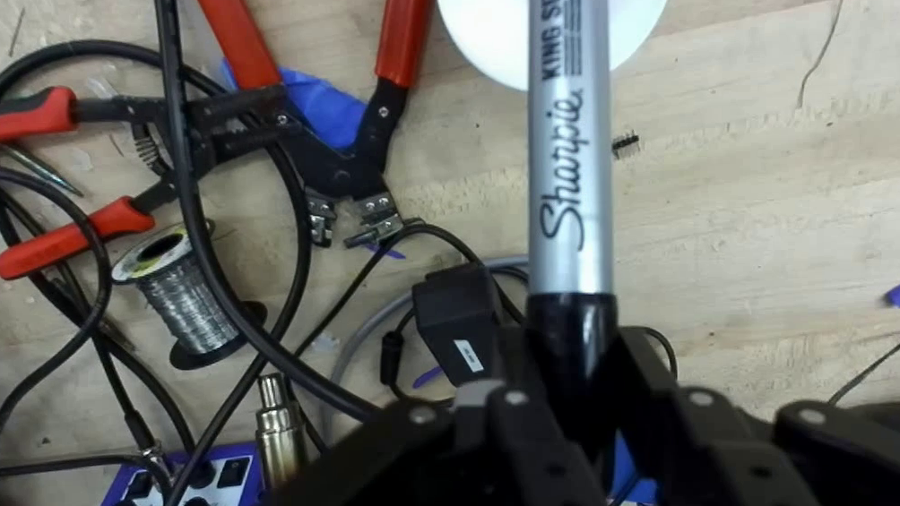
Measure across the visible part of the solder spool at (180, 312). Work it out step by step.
Physical span ~ 6.7 cm
Endpoints: (142, 242), (209, 364)
Span in the image = sqrt((209 - 142)**2 + (364 - 242)**2) = 139 px
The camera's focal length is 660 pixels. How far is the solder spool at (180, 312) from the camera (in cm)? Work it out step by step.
Distance from the camera = focal length * physical span / span in the image = 660 * 6.7 / 139 = 31.8 cm
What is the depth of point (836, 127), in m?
0.312
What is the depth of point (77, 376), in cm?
39.1
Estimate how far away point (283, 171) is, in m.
0.306
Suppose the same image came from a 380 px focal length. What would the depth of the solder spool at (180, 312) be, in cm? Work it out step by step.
Distance from the camera = focal length * physical span / span in the image = 380 * 6.7 / 139 = 18.3 cm
